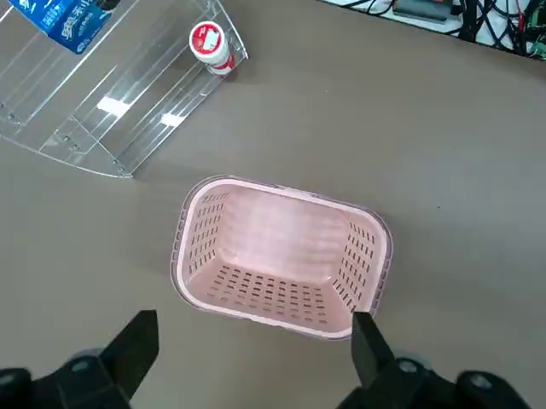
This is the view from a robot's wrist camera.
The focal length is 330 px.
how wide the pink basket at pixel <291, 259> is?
Probably around 20.0 centimeters.
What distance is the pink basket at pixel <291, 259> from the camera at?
Approximately 63.7 centimeters.
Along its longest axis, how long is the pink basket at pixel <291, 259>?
29.9 centimeters, roughly.
